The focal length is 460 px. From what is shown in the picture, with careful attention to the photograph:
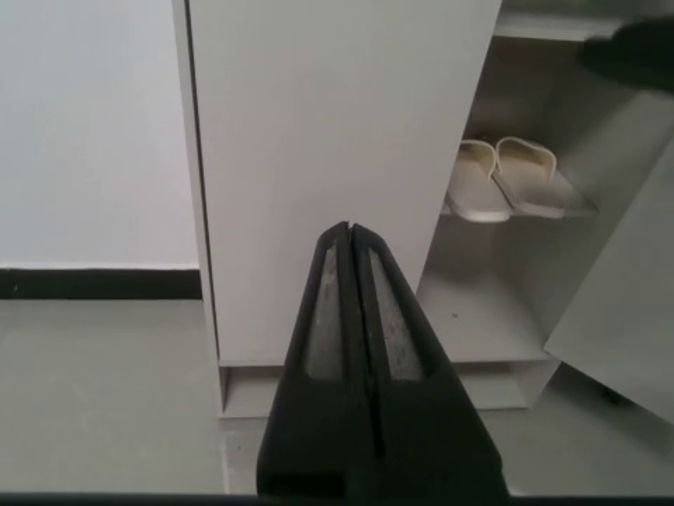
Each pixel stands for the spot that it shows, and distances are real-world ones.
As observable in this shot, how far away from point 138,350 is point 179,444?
168 mm

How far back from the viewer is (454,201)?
0.499 metres

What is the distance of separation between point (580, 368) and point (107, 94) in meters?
0.689

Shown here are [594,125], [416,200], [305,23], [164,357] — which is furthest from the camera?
[164,357]

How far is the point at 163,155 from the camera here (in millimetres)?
617

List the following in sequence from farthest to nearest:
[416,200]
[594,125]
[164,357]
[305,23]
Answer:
[164,357]
[594,125]
[416,200]
[305,23]

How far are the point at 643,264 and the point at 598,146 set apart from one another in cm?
14.6

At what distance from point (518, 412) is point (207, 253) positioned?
533mm

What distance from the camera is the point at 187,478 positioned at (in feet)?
1.831

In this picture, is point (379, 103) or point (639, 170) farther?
point (639, 170)

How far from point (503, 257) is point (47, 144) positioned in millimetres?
681

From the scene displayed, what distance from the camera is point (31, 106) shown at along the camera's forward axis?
55.8 cm

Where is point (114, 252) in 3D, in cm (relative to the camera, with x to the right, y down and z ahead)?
(-34.8, -0.1, 70.2)

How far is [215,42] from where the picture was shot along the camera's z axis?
311mm

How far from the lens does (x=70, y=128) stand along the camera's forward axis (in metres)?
0.580

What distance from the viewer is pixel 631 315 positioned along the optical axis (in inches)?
20.69

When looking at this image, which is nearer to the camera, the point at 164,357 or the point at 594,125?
the point at 594,125

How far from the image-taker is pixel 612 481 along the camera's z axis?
63.4 centimetres

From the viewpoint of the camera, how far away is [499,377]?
71.5 centimetres

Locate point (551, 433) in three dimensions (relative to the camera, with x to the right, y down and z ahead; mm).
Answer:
(307, 260, 676)

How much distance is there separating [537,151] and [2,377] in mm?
782

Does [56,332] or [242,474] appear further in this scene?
[56,332]

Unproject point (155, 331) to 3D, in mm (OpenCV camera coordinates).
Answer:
(-286, 122, 708)
